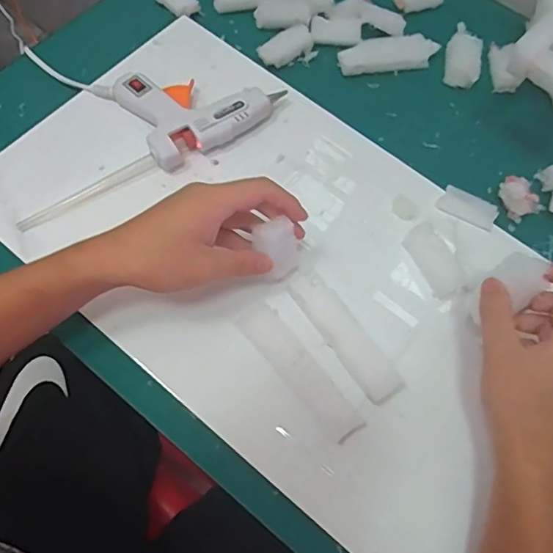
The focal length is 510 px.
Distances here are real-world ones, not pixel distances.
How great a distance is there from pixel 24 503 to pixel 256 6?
57.2 cm

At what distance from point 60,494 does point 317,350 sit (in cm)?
33.1

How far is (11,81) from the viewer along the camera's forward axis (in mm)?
508

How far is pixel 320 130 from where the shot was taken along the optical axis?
0.499m

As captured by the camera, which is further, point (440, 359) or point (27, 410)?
point (27, 410)

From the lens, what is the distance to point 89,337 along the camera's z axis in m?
0.409

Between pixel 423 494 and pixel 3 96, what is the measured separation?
0.523 metres

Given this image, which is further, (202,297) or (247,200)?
(202,297)

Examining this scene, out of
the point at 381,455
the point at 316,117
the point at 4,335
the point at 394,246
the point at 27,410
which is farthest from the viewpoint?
the point at 27,410

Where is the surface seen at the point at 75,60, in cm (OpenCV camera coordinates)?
(-20.7, -22.2, 52.5)

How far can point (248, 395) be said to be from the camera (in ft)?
1.295

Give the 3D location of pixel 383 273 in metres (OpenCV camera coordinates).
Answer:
(0.093, -0.002, 0.447)

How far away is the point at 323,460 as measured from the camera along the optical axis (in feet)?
1.228

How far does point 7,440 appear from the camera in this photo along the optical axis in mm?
536

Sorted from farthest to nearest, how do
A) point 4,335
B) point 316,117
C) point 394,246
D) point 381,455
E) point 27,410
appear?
point 27,410
point 316,117
point 394,246
point 381,455
point 4,335

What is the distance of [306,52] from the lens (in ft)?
1.788

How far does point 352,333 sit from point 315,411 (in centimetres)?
6.8

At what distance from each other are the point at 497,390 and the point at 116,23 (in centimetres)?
51.3

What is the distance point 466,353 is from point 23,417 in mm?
456

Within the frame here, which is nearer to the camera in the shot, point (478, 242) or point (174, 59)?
point (478, 242)

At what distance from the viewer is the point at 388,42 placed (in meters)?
0.546

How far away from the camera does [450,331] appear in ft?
1.388

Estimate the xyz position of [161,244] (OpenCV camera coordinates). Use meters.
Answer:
(-0.077, -0.022, 0.345)
